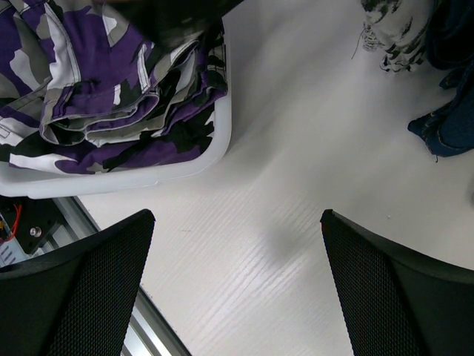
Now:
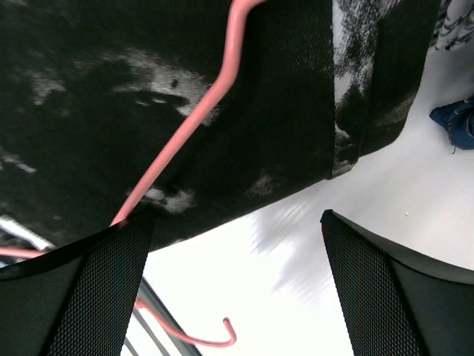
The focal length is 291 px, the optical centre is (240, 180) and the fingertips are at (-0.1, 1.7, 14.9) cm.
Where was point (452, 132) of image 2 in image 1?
[429, 142]
